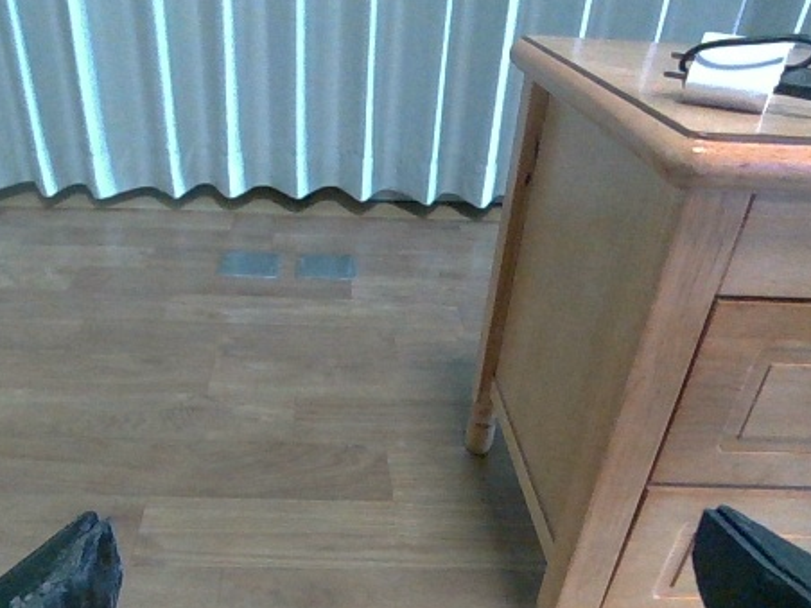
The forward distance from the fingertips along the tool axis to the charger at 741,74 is 38 cm.
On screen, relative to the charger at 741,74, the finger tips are lower.
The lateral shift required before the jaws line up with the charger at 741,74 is 24 cm right.
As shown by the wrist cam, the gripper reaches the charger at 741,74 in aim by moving up.
